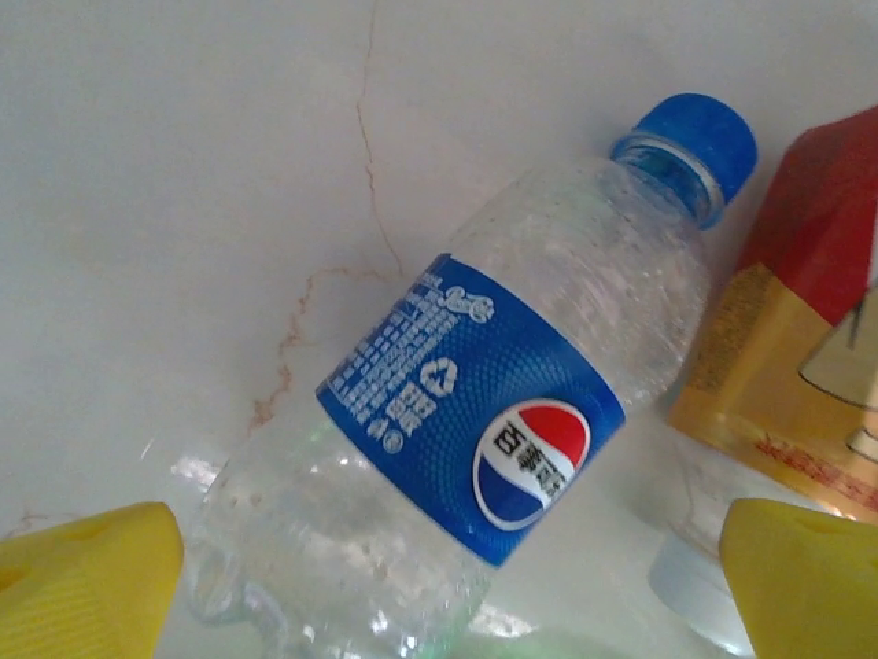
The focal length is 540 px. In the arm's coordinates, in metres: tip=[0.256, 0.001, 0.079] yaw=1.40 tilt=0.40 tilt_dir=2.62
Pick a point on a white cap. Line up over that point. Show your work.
White cap: pixel (686, 595)
Spot straight below the gripper: (445, 520)
Gap right in the picture ≈ 0.063 m
Gap up in the picture ≈ -0.034 m
Picture right, in the arm's axes = (cos(yaw), sin(yaw)) = (cos(1.40), sin(1.40)) = (0.170, 0.985)
Picture up, in the arm's axes = (-sin(yaw), cos(yaw)) = (-0.985, 0.170)
Move = gap right × picture right + gap up × picture up = 0.063 × (0.170, 0.985) + (-0.034) × (-0.985, 0.170) = (0.044, 0.056) m
Target = tip + move = (0.256, 0.001) + (0.044, 0.056) = (0.300, 0.057) m
Length of the move = √(0.044² + 0.056²) = 0.071 m
Lined up before moving (within 0.02 m)? 0.071 ≥ 0.02, so no
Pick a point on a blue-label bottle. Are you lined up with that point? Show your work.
Blue-label bottle: pixel (480, 455)
Spot straight below the gripper: (445, 520)
Gap right in the picture ≈ 0.007 m
Gap up in the picture ≈ 0.011 m
Picture right, in the arm's axes = (cos(yaw), sin(yaw)) = (cos(1.40), sin(1.40)) = (0.170, 0.985)
Picture up, in the arm's axes = (-sin(yaw), cos(yaw)) = (-0.985, 0.170)
Move = gap right × picture right + gap up × picture up = 0.007 × (0.170, 0.985) + 0.011 × (-0.985, 0.170) = (-0.010, 0.009) m
Target = tip + move = (0.256, 0.001) + (-0.010, 0.009) = (0.246, 0.010) m
Length of the move = √((-0.010)² + 0.009²) = 0.013 m
Lined up (within 0.02 m)? 0.013 < 0.02, so yes
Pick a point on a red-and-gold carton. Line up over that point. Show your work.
Red-and-gold carton: pixel (796, 304)
Spot straight below the gripper: (445, 520)
Gap right in the picture ≈ 0.082 m
Gap up in the picture ≈ 0.037 m
Picture right, in the arm's axes = (cos(yaw), sin(yaw)) = (cos(1.40), sin(1.40)) = (0.170, 0.985)
Picture up, in the arm's axes = (-sin(yaw), cos(yaw)) = (-0.985, 0.170)
Move = gap right × picture right + gap up × picture up = 0.082 × (0.170, 0.985) + 0.037 × (-0.985, 0.170) = (-0.023, 0.087) m
Target = tip + move = (0.256, 0.001) + (-0.023, 0.087) = (0.233, 0.088) m
Length of the move = √((-0.023)² + 0.087²) = 0.090 m
Lined up before moving (within 0.02 m)? 0.090 ≥ 0.02, so no
